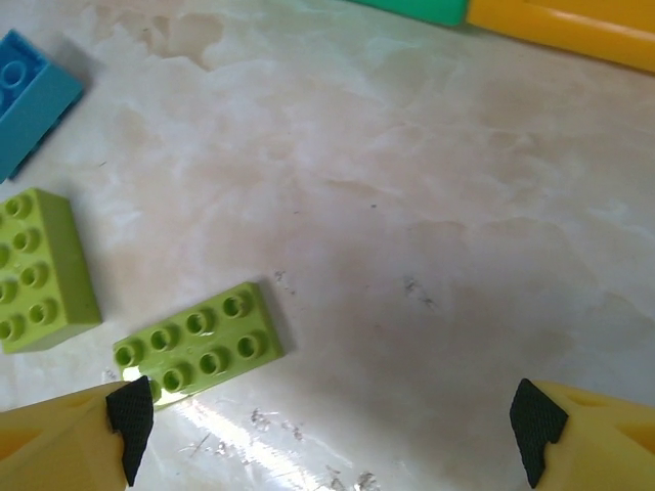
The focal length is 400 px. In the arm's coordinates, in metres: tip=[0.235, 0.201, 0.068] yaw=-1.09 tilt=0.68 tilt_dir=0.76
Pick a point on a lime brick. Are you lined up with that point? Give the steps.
Lime brick: at (200, 343)
Spot straight below the gripper: (363, 374)
Offset right in the image ≈ -0.061 m
Offset up in the image ≈ 0.011 m
Image right, in the arm's axes = (cos(yaw), sin(yaw)) = (cos(-1.09), sin(-1.09)) = (0.462, -0.887)
Image up, in the arm's axes = (-sin(yaw), cos(yaw)) = (0.887, 0.462)
Move = offset right * image right + offset up * image up = -0.061 * (0.462, -0.887) + 0.011 * (0.887, 0.462) = (-0.018, 0.059) m
Target = tip + move = (0.235, 0.201) + (-0.018, 0.059) = (0.217, 0.260) m
Length of the move = sqrt((-0.018)^2 + 0.059^2) = 0.062 m
Lined up (within 0.02 m)? 0.062 >= 0.02, so no
